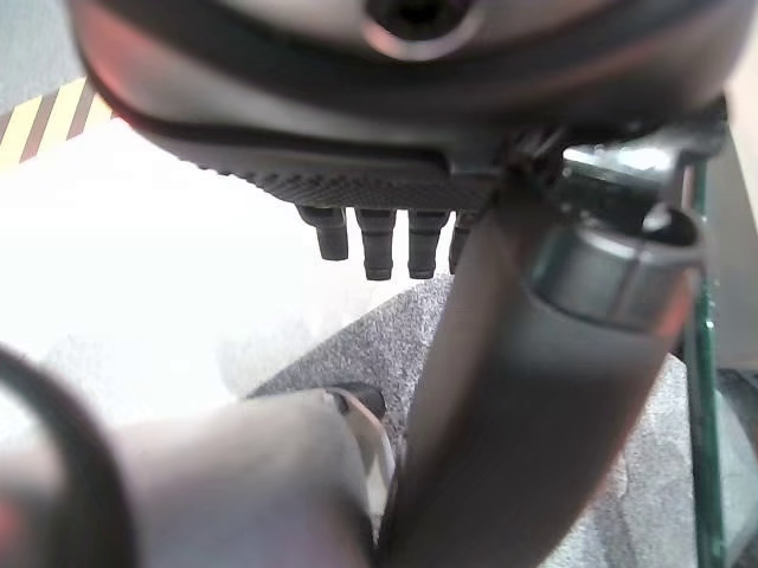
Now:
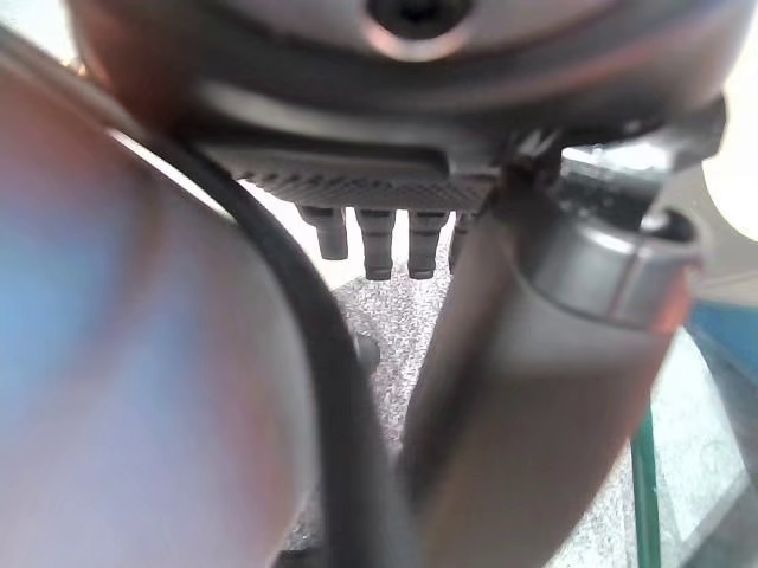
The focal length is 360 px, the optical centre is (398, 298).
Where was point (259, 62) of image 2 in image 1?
on the gripper
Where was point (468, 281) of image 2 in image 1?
on the gripper
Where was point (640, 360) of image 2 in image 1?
on the gripper
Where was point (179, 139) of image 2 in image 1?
on the gripper
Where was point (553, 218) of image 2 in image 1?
on the gripper
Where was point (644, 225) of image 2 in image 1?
on the gripper
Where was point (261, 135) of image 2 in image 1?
on the gripper
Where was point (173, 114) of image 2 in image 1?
on the gripper
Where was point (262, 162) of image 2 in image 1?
on the gripper
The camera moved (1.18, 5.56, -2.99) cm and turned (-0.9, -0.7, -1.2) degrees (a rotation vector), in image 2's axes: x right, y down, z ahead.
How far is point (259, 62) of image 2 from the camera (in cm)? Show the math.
Match in image 1: it moves with the camera, so can't triangulate
Depth by eye ≈ 5.1 cm
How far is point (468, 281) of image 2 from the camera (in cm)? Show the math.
Match in image 1: it moves with the camera, so can't triangulate
Depth by eye ≈ 6.7 cm
